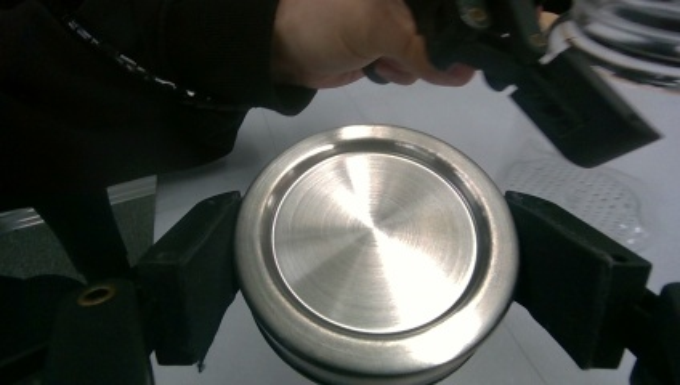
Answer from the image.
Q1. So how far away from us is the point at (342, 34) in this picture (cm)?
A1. 17.0

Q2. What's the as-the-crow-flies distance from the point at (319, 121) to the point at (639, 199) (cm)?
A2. 27.5

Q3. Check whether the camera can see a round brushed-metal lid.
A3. yes

